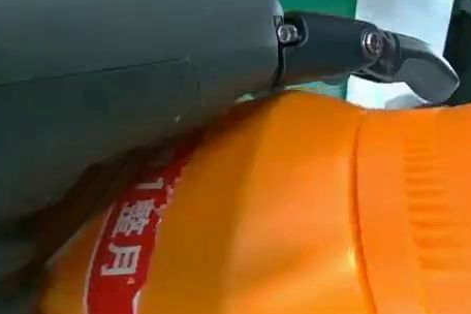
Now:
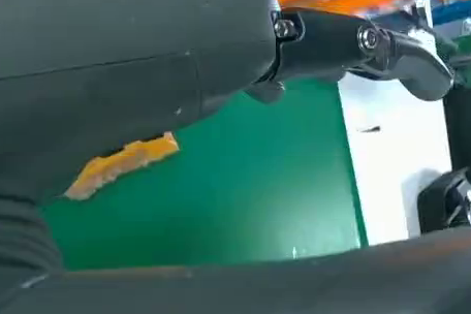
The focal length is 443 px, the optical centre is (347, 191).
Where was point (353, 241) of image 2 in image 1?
hidden
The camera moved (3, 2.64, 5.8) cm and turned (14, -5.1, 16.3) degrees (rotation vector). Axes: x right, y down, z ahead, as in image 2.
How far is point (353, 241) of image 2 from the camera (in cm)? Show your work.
In image 1: hidden, so can't triangulate
Depth ≈ 63.4 cm
